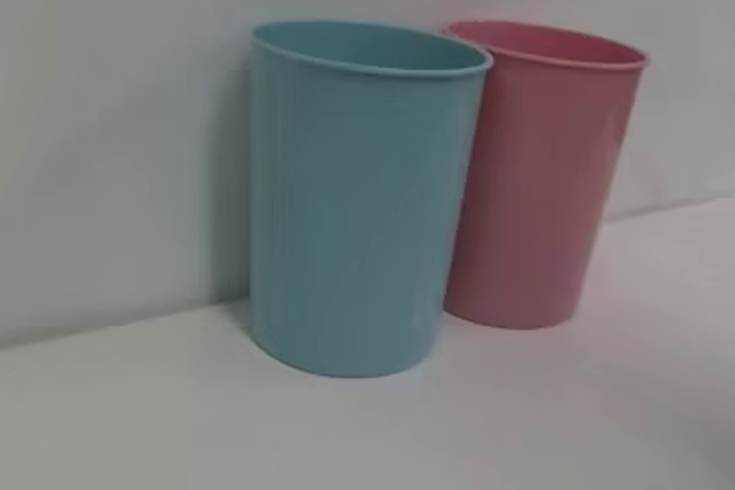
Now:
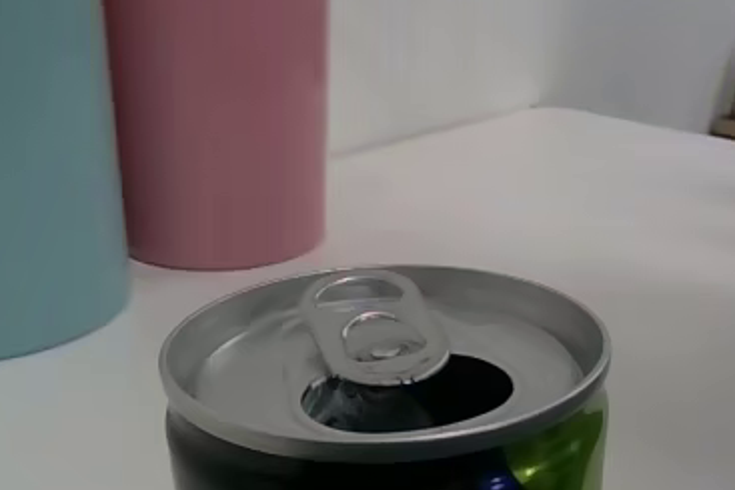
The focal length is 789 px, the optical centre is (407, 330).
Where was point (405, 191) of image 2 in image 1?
[644, 270]
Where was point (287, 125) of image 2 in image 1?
[576, 228]
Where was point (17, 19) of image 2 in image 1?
[431, 162]
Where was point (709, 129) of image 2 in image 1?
out of view
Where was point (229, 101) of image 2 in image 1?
[539, 208]
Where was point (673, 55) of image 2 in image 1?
out of view
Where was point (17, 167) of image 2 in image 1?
[404, 255]
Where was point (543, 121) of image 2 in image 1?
out of view
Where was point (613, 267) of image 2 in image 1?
out of view
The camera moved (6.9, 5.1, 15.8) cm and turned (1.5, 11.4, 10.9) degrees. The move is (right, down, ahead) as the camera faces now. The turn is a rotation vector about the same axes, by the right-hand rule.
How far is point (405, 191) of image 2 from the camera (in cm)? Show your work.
Same point in image 1: (644, 270)
Lens distortion: small
Without the rotation = (644, 270) rotated by (-1.5, -11.4, -10.9) degrees = (468, 265)
Disparity in y = 265 - 191 = 74 px
Pixels from centre = 265 - 330 = -65 px
Depth = (focal length * move down - pixels from centre * move ahead) / disparity = (789 * 5.1 - (-65) * 15.8) / 74 = (4023.9 - (-1027)) / 74 = 5050.9 / 74 = 68.3 cm
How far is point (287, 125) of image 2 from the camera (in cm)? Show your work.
Same point in image 1: (576, 228)
Lens distortion: small
Without the rotation = (576, 228) rotated by (-1.5, -11.4, -10.9) degrees = (397, 236)
Disparity in y = 236 - 125 = 111 px
Pixels from centre = 236 - 330 = -94 px
Depth = (focal length * move down - pixels from centre * move ahead) / disparity = (789 * 5.1 - (-94) * 15.8) / 111 = (4023.9 - (-1485.2)) / 111 = 5509.1 / 111 = 49.6 cm
